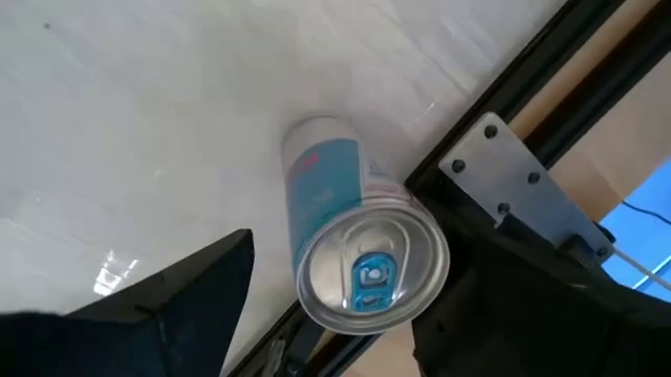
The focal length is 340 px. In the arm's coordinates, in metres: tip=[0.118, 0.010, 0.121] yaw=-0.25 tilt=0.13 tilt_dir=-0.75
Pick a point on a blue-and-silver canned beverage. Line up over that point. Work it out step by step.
Blue-and-silver canned beverage: at (356, 246)
Spot straight below the gripper: (360, 225)
Error right in the image ≈ -0.001 m
Error up in the image ≈ -0.009 m
Image right, in the arm's axes = (cos(yaw), sin(yaw)) = (cos(-0.25), sin(-0.25)) = (0.969, -0.247)
Image up, in the arm's axes = (-sin(yaw), cos(yaw)) = (0.247, 0.969)
Move = error right × image right + error up × image up = -0.001 × (0.969, -0.247) + (-0.009) × (0.247, 0.969) = (-0.003, -0.008) m
Target = tip + move = (0.118, 0.010) + (-0.003, -0.008) = (0.115, 0.002) m
Length of the move = √((-0.003)² + (-0.008)²) = 0.009 m
Already lined up (within 0.02 m)? 0.009 < 0.02, so yes
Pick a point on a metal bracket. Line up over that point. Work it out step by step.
Metal bracket: at (514, 179)
Spot straight below the gripper: (360, 225)
Error right in the image ≈ 0.130 m
Error up in the image ≈ -0.031 m (measured parallel to the ground, though from here the point appears above the landing spot)
Image right, in the arm's axes = (cos(yaw), sin(yaw)) = (cos(-0.25), sin(-0.25)) = (0.969, -0.247)
Image up, in the arm's axes = (-sin(yaw), cos(yaw)) = (0.247, 0.969)
Move = error right × image right + error up × image up = 0.130 × (0.969, -0.247) + (-0.031) × (0.247, 0.969) = (0.118, -0.062) m
Target = tip + move = (0.118, 0.010) + (0.118, -0.062) = (0.236, -0.052) m
Length of the move = √(0.118² + (-0.062)²) = 0.133 m
Already lined up (within 0.02 m)? 0.133 ≥ 0.02, so no
